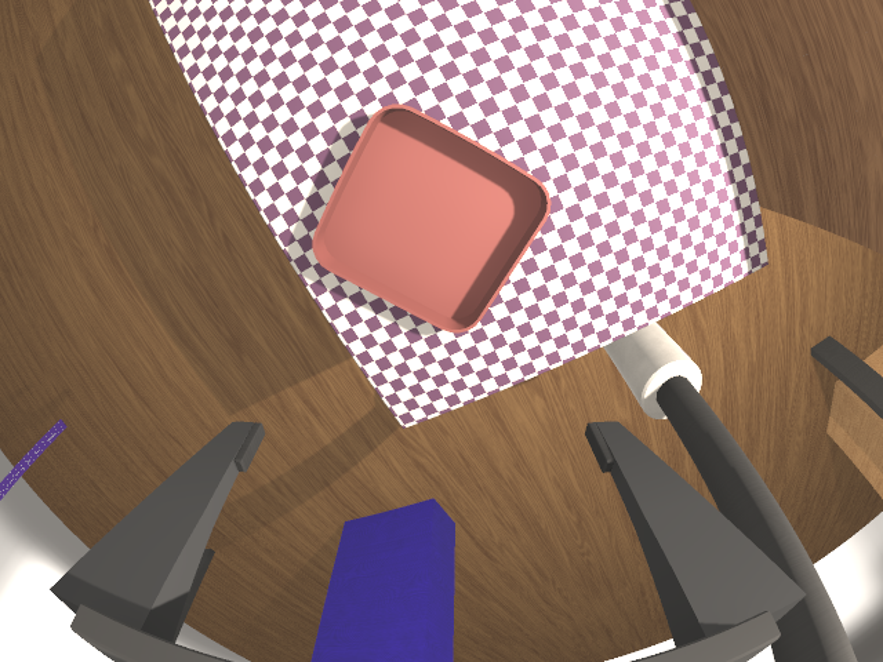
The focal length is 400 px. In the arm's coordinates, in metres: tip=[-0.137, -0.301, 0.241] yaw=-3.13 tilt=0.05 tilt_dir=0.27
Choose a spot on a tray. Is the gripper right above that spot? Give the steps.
Tray: pixel (429, 218)
Spot straight below the gripper: (446, 220)
Offset right in the image ≈ -0.017 m
Offset up in the image ≈ 0.002 m
Image right, in the arm's axes = (cos(yaw), sin(yaw)) = (cos(-3.13), sin(-3.13)) = (-1.000, -0.012)
Image up, in the arm's axes = (-sin(yaw), cos(yaw)) = (0.012, -1.000)
Move = offset right × image right + offset up × image up = -0.017 × (-1.000, -0.012) + 0.002 × (0.012, -1.000) = (0.017, -0.002) m
Target = tip + move = (-0.137, -0.301) + (0.017, -0.002) = (-0.120, -0.303) m
Length of the move = √(0.017² + (-0.002)²) = 0.017 m
Lined up (within 0.02 m)? 0.017 < 0.02, so yes
